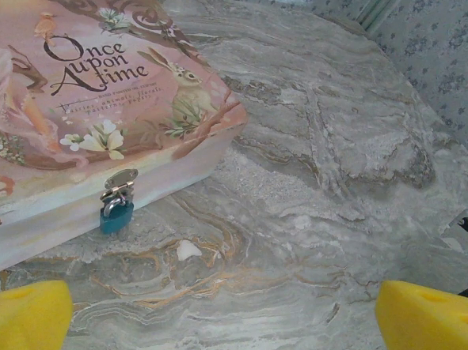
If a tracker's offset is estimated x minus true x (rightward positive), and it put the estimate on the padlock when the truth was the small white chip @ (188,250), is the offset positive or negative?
negative
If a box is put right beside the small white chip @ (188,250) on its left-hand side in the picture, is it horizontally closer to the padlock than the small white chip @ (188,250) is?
yes
